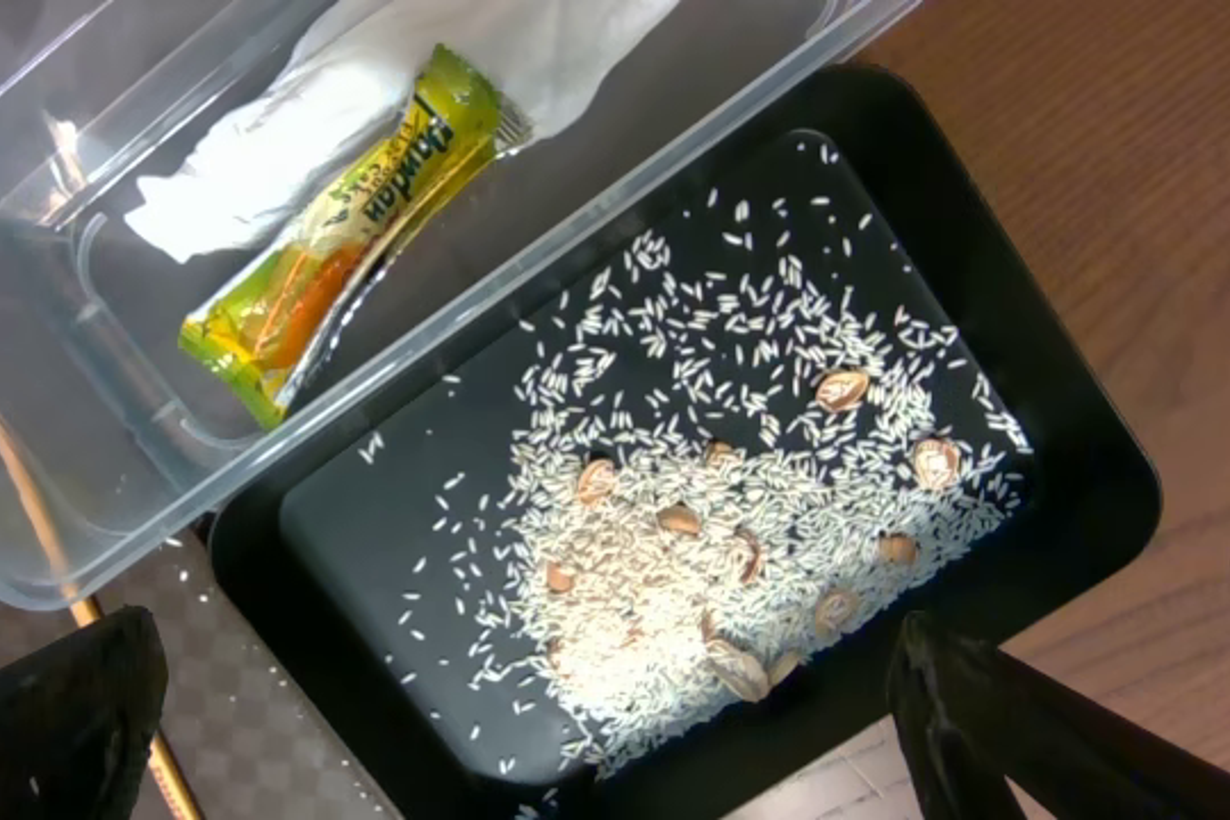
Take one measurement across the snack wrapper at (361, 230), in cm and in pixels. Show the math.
Real span ≈ 13.4 cm
Endpoints: (224, 379), (493, 88)
Span in pixels = √((493 - 224)² + (379 - 88)²) = 396 px
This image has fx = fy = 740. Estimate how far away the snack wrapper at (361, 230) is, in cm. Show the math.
Depth = focal length · real span / span in pixels = 740 · 13.4 / 396 = 25.0 cm
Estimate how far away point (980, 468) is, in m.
0.271
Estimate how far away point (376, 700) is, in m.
0.280
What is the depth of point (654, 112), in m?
0.258
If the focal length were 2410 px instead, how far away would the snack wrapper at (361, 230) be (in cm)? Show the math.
Depth = focal length · real span / span in pixels = 2410 · 13.4 / 396 = 81.6 cm
